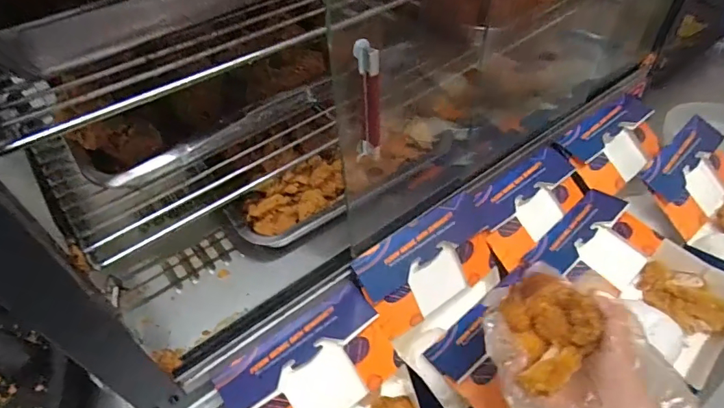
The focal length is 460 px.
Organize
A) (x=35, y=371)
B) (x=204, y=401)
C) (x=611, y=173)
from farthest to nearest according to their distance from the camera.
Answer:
(x=611, y=173)
(x=35, y=371)
(x=204, y=401)

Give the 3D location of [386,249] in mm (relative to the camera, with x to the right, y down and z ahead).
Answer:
(27, 51, 515)

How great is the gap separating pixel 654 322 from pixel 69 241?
0.605m

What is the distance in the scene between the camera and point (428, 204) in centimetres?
54.5

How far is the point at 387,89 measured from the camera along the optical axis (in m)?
0.580

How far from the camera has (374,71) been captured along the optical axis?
33.3cm

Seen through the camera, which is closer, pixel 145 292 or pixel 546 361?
pixel 546 361

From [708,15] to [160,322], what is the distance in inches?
44.46

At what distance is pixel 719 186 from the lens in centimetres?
63.9

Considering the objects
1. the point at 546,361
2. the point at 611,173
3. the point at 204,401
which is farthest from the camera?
the point at 611,173

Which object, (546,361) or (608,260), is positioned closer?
(546,361)

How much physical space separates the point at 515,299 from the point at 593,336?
0.073 m

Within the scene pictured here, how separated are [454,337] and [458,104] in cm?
35.6

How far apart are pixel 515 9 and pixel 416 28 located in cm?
12.3

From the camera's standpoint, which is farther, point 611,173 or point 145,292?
point 611,173

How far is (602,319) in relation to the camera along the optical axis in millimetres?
336

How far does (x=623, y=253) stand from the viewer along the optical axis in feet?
1.875

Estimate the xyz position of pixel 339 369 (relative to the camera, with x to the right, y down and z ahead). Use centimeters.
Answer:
(-2.4, 17.3, 47.8)

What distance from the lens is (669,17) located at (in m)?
0.681

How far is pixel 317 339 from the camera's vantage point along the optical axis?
1.560 ft

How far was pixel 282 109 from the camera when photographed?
0.471 meters

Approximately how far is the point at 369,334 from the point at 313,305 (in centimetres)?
7.3

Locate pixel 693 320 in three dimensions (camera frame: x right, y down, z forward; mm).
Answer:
(409, 144, 568)
